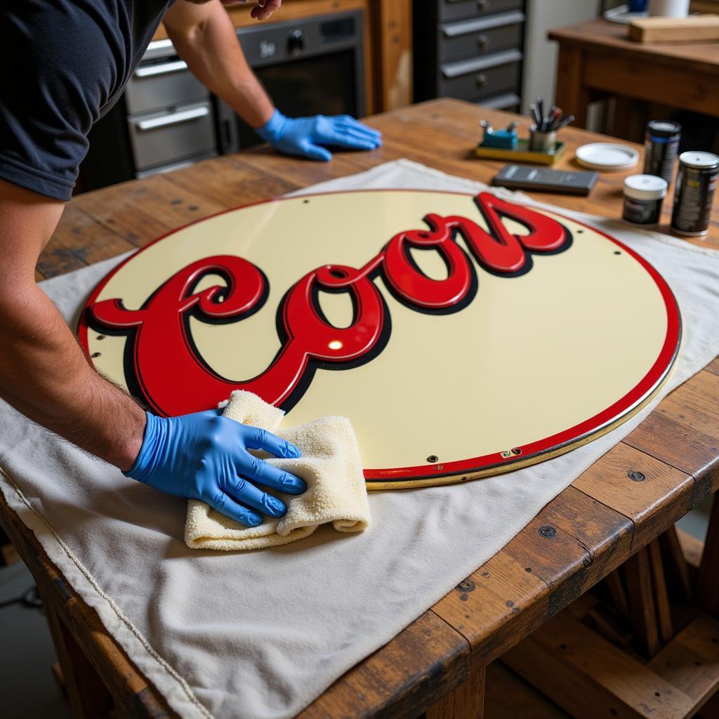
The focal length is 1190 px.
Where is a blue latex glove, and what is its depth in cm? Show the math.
Pixel: (215, 463)
Endpoints: (143, 442), (304, 489)
Apparent size = sqrt((304 - 143)**2 + (489 - 442)**2) = 168 px
Actual size ~ 18.6 cm
Distance = focal length * actual size / apparent size = 1190 * 18.6 / 168 = 131.8 cm
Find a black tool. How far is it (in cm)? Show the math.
Pixel: (545, 180)
Endpoints: (496, 176), (595, 182)
Apparent size = sqrt((595 - 496)**2 + (182 - 176)**2) = 99 px
Actual size ~ 16.8 cm
Distance = focal length * actual size / apparent size = 1190 * 16.8 / 99 = 201.9 cm
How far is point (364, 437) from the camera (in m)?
1.408
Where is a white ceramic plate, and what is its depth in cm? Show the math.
Pixel: (607, 156)
Endpoints: (576, 154), (638, 157)
Apparent size = sqrt((638 - 576)**2 + (157 - 154)**2) = 62 px
Actual size ~ 11.2 cm
Distance = focal length * actual size / apparent size = 1190 * 11.2 / 62 = 215.0 cm
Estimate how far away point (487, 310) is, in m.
1.638
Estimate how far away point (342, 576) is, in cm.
124.6
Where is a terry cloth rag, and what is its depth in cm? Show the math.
Pixel: (312, 466)
Endpoints: (187, 545), (359, 446)
Apparent size = sqrt((359 - 187)**2 + (545 - 446)**2) = 198 px
Actual size ~ 21.6 cm
Distance = focal length * actual size / apparent size = 1190 * 21.6 / 198 = 129.8 cm
